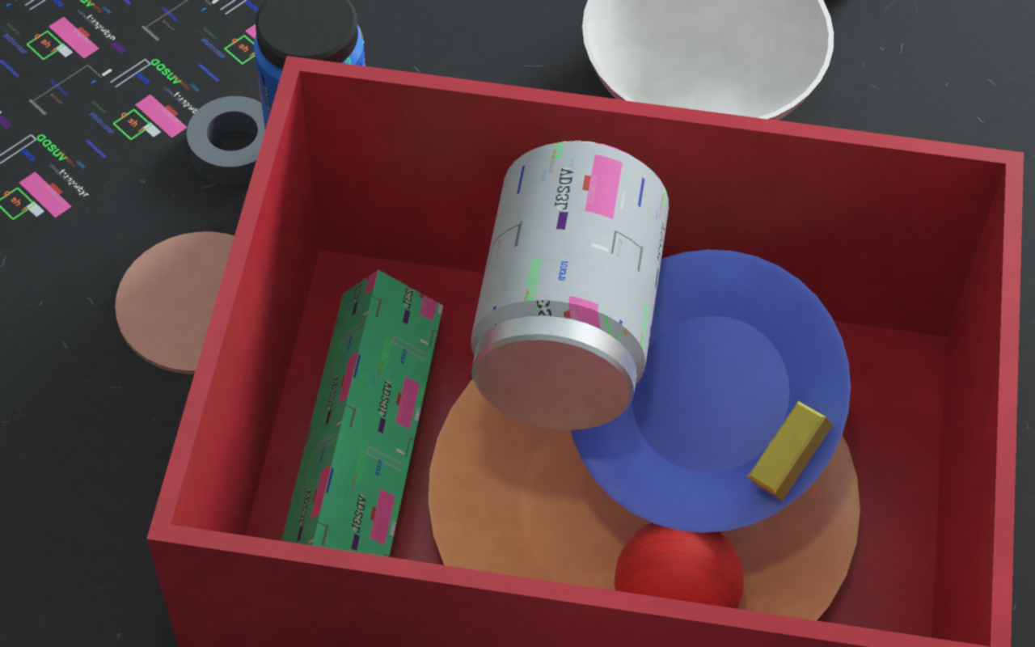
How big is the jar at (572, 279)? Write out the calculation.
Physical size ≈ 14.8 cm
Edges: (543, 426), (599, 144)
Size in the image = sqrt((599 - 543)^2 + (426 - 144)^2) = 288 px
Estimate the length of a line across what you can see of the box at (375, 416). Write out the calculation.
Physical size ≈ 5.8 cm
Edges: (316, 402), (416, 426)
Size in the image = sqrt((416 - 316)^2 + (426 - 402)^2) = 103 px
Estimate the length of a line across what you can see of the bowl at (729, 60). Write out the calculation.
Physical size ≈ 15.0 cm
Edges: (590, 60), (830, 60)
Size in the image = 830 - 590 = 240 px
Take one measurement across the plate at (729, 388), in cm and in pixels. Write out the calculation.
Physical size ≈ 14.9 cm
Edges: (658, 524), (790, 274)
Size in the image = sqrt((790 - 658)^2 + (524 - 274)^2) = 283 px
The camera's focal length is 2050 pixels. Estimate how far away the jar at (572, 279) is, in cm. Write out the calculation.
Distance = focal length * physical size / size in the image = 2050 * 14.8 / 288 = 105.3 cm
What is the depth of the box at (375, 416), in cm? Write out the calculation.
Distance = focal length * physical size / size in the image = 2050 * 5.8 / 103 = 115.4 cm
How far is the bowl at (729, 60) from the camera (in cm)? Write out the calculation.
Distance = focal length * physical size / size in the image = 2050 * 15.0 / 240 = 128.1 cm
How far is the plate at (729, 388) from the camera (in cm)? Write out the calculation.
Distance = focal length * physical size / size in the image = 2050 * 14.9 / 283 = 107.9 cm
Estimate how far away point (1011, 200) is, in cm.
107.4
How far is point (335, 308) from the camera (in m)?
1.231
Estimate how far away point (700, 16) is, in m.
1.356
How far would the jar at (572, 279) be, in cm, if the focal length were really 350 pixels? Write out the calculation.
Distance = focal length * physical size / size in the image = 350 * 14.8 / 288 = 18.0 cm
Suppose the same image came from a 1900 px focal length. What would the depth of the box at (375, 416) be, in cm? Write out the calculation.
Distance = focal length * physical size / size in the image = 1900 * 5.8 / 103 = 107.0 cm
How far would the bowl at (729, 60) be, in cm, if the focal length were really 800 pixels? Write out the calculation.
Distance = focal length * physical size / size in the image = 800 * 15.0 / 240 = 50.0 cm
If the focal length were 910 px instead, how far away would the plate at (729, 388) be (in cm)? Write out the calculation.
Distance = focal length * physical size / size in the image = 910 * 14.9 / 283 = 47.9 cm
